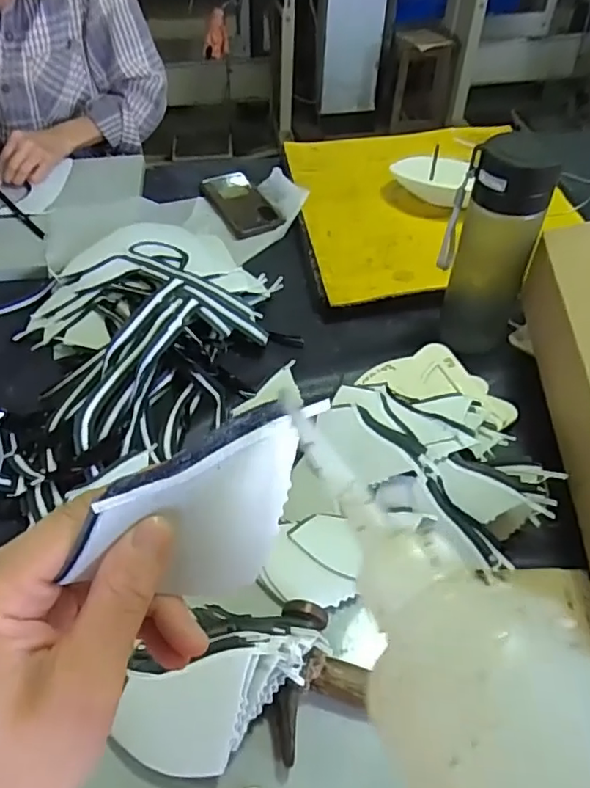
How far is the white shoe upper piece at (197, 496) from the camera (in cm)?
20.1
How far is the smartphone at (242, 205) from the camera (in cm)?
85.5
